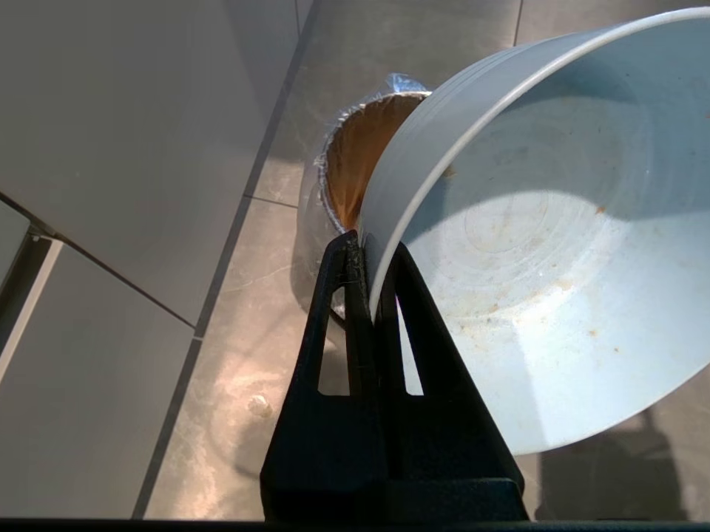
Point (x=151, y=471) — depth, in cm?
Roughly 62.9 cm.

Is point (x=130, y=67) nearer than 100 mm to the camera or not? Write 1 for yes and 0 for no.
0

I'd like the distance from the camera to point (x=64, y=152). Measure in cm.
Estimated at 29.1 cm.

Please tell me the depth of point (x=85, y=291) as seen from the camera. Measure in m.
0.344 m.

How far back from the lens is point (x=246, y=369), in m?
0.685 m.

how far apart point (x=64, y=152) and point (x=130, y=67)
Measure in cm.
That's roughly 8.7 cm.

